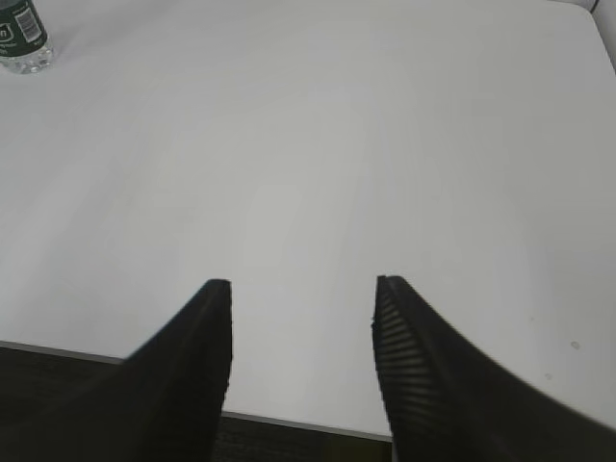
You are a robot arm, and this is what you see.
* **the spot at pixel 355,234 distance from viewpoint (meters):** 0.418
* **depth to the spot at pixel 443,83 (meters):** 0.553
* **distance between the spot at pixel 279,364 and the spot at pixel 153,273 (meters):** 0.127
* **range to the spot at pixel 477,220 (meters):** 0.434
* **the spot at pixel 279,364 depth (from camera) (meters):** 0.346
* **less depth (the spot at pixel 153,273 vs the spot at pixel 562,159):** spot at pixel 153,273
* **the spot at pixel 254,259 depth estimate (meters):** 0.397
